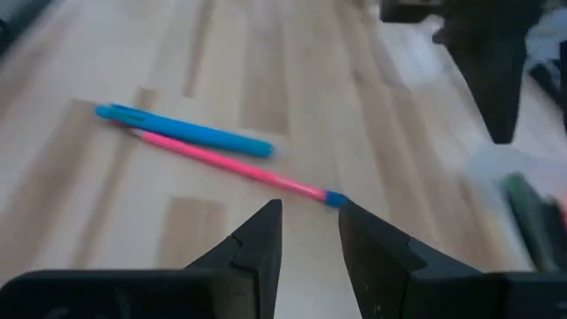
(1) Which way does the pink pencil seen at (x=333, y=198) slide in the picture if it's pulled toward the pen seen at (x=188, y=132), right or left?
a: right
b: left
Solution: b: left
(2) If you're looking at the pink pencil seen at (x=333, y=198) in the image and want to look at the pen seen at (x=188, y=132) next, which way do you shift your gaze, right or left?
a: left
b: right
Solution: a: left
